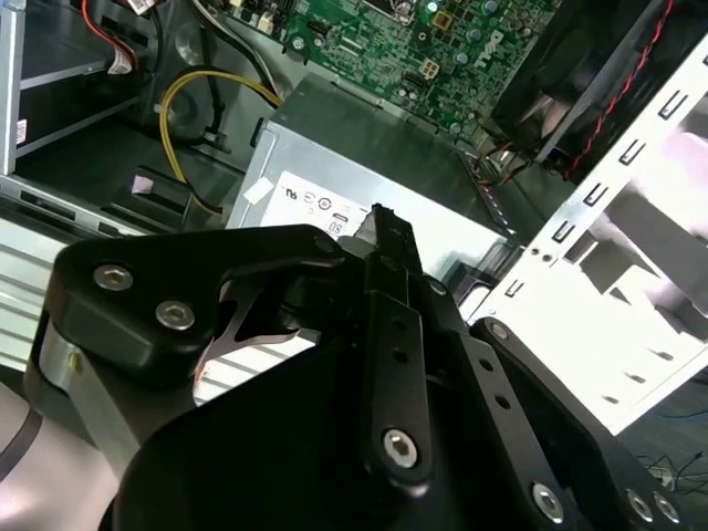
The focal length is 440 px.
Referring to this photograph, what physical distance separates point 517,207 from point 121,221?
224 mm

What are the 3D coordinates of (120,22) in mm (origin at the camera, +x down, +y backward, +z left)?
(-173, -312, 168)

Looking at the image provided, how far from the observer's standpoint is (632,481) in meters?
0.083

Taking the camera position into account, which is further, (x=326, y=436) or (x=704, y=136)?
(x=704, y=136)

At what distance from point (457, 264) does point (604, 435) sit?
0.482 ft

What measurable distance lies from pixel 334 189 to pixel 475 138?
0.564 feet

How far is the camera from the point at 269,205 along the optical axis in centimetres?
22.2

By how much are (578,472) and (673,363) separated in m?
0.499

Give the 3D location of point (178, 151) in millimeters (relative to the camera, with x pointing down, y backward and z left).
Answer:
(-88, -348, 138)

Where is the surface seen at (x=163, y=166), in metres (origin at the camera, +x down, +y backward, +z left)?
(-0.068, -0.311, 0.135)

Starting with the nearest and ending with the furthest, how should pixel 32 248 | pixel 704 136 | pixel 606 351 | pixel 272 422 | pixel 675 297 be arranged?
pixel 272 422
pixel 32 248
pixel 704 136
pixel 675 297
pixel 606 351

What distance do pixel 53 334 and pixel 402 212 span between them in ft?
0.554

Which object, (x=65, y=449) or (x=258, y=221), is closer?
(x=258, y=221)

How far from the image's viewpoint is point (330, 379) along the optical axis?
8.4 cm

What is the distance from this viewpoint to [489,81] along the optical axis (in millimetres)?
318

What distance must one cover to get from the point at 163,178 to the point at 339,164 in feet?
0.302

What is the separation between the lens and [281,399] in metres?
0.074

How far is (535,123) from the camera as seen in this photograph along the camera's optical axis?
0.234 meters

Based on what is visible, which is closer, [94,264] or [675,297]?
[94,264]

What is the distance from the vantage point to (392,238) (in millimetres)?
147

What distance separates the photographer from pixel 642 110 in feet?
0.582

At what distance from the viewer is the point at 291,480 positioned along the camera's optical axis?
6.2cm

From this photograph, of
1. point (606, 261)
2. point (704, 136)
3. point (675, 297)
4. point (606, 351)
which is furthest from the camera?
point (606, 351)
